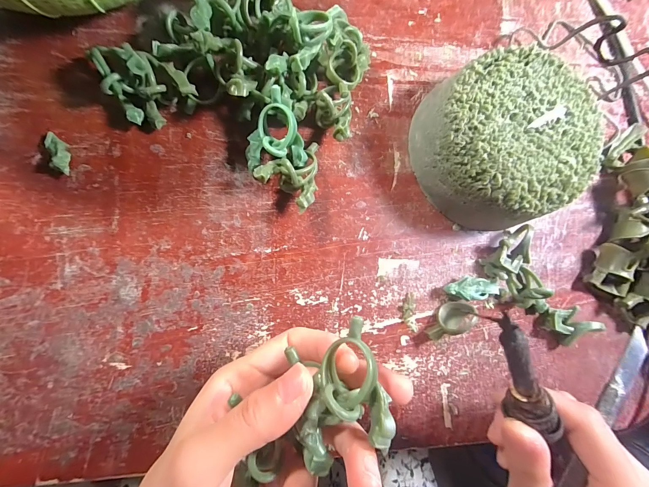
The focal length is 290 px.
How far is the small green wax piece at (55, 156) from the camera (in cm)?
16.5
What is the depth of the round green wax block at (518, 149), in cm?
18.8
